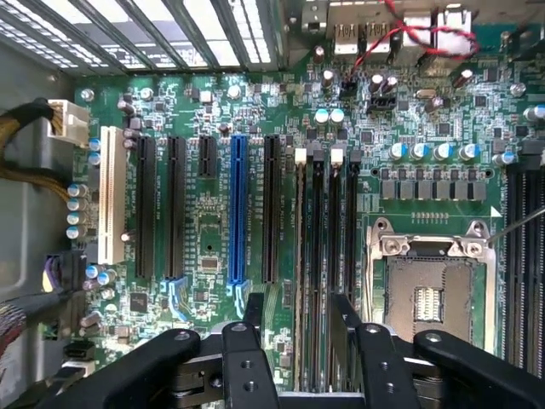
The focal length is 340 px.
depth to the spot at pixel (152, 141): 21.5cm
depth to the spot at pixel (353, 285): 20.3cm
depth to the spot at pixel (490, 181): 19.8cm
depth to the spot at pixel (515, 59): 19.7cm
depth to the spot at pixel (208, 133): 21.7cm
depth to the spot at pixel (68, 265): 20.5cm
